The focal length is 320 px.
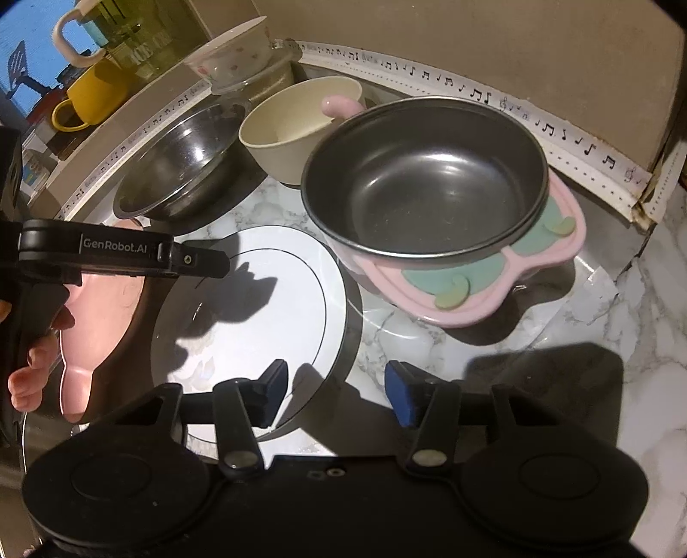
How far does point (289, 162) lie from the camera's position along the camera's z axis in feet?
0.77

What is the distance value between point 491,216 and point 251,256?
169 millimetres

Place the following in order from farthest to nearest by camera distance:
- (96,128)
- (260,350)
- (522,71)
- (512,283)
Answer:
(96,128) → (260,350) → (522,71) → (512,283)

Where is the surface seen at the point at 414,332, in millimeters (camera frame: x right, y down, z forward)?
(44, 23, 178)

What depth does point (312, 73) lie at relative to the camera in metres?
0.32

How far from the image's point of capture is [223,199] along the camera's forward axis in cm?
30.2

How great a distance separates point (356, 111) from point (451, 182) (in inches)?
3.09

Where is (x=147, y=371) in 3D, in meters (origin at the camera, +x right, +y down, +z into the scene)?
(-0.158, 0.065, 0.227)

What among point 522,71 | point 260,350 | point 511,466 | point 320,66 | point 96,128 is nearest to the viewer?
point 511,466

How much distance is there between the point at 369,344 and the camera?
183 millimetres

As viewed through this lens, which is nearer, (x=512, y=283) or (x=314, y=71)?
(x=512, y=283)

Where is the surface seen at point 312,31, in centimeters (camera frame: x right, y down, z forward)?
(-2.8, -29.5, 27.2)

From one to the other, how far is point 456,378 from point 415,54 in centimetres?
23.1

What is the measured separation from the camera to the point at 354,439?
0.16m

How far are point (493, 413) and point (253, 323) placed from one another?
0.560 ft

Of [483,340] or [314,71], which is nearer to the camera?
[483,340]

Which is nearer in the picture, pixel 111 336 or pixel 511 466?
pixel 511 466

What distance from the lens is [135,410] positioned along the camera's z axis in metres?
0.07

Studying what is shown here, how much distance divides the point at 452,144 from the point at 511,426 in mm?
170

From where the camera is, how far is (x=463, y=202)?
172 millimetres

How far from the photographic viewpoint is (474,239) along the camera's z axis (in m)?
0.16

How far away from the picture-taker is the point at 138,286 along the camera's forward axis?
278mm

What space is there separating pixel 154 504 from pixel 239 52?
37.8cm
